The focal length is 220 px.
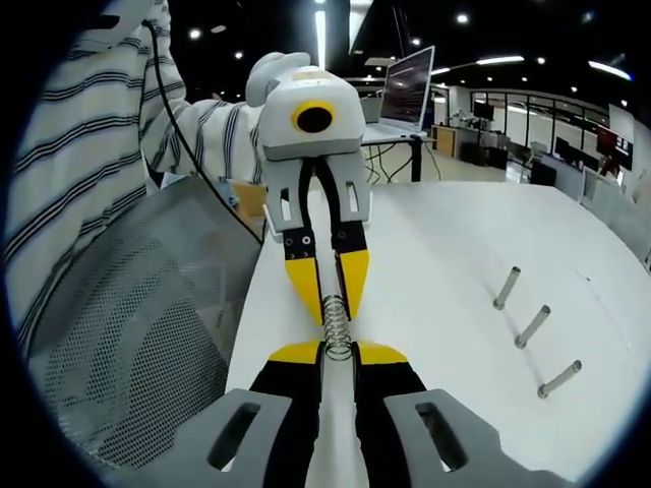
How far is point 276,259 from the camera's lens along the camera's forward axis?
0.329 metres

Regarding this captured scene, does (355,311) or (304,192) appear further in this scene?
(304,192)

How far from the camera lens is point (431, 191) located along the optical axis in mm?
512

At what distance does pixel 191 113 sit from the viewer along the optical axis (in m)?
0.200

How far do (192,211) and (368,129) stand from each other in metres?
0.533

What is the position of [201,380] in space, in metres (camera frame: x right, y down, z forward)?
(-0.143, 0.143, 0.168)

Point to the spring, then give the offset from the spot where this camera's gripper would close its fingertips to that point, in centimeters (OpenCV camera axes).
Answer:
(335, 320), offset (-0.3, -1.5, 0.8)

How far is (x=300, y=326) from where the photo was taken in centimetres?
22.2

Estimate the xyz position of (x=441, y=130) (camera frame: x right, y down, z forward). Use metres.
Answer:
(2.506, -2.749, 4.029)

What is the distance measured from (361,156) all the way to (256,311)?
0.208 m

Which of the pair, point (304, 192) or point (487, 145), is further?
point (487, 145)

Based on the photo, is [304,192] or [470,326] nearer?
[304,192]

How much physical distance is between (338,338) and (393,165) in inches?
134.31

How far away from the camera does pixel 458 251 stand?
30.1 centimetres

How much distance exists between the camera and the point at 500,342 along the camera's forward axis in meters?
0.165

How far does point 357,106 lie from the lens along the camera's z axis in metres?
0.118

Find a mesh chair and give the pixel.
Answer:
[152, 376]

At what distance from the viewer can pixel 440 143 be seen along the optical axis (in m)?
4.211

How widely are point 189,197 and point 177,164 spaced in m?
0.057
